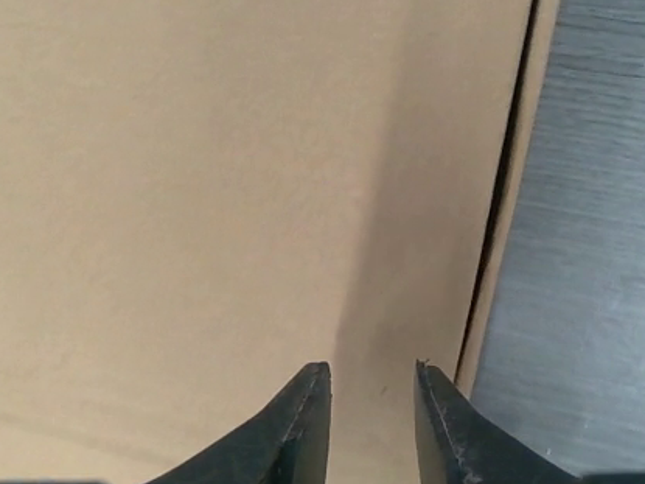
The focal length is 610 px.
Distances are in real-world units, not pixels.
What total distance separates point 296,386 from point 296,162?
0.12 m

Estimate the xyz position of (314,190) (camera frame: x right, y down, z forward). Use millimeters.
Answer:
(-2, -19, 233)

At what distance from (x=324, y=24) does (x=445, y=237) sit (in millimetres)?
88

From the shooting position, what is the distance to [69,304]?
0.868 ft

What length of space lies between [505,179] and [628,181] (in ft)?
0.14

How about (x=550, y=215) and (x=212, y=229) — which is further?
(x=212, y=229)

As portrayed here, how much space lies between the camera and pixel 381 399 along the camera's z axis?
22.9cm

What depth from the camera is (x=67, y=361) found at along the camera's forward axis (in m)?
0.27

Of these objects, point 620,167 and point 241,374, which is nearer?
point 620,167

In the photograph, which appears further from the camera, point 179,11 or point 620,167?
point 179,11

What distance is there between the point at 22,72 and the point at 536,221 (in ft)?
0.70

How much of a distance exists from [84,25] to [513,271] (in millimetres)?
192

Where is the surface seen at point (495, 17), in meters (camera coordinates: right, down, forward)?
(0.059, -0.076, 0.211)

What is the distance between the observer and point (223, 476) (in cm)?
7.9

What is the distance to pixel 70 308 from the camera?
264 millimetres

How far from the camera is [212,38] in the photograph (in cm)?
24.0

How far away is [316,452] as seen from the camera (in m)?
0.12

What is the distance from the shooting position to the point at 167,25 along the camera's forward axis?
244 mm

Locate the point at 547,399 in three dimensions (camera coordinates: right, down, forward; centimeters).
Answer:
(8.9, 6.2, 23.1)

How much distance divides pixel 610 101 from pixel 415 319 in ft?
0.34

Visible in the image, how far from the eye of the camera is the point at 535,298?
226 millimetres
